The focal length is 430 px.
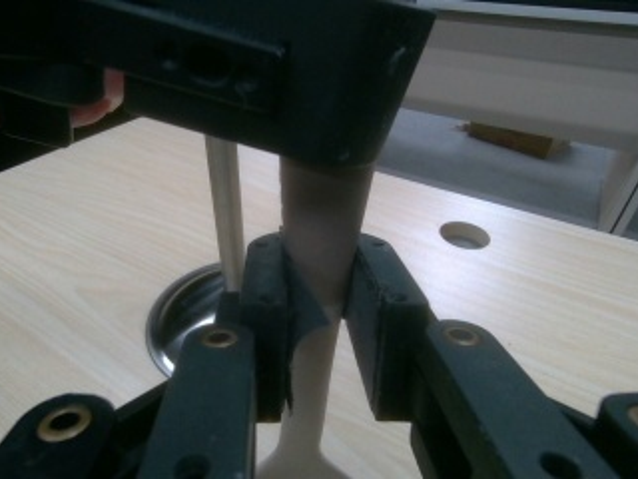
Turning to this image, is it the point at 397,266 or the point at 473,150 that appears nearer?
the point at 397,266

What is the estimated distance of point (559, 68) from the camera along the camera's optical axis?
1.435 m

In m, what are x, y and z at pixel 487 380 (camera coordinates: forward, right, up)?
(0.063, 0.023, -0.020)

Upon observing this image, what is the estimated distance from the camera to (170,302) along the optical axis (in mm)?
352

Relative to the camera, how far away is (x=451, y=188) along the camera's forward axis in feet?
6.400

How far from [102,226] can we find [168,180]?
0.367ft

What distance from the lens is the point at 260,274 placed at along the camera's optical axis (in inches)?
3.28

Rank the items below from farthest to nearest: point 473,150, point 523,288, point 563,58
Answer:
1. point 473,150
2. point 563,58
3. point 523,288

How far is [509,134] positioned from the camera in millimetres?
2234

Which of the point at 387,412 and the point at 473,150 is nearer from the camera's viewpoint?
the point at 387,412

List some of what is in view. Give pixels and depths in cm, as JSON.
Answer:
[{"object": "bowl", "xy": [188, 312], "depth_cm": 34.5}, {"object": "thin pole", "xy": [228, 212], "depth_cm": 28.1}]

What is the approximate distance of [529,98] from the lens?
1.517 meters

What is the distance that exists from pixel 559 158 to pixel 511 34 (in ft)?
3.273

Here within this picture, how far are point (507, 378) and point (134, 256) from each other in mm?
399

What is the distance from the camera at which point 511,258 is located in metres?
0.437

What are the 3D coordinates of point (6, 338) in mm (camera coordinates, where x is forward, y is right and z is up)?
(317, -245, -78)

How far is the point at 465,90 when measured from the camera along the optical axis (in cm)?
158.4

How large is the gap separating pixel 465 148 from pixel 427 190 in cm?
188.6
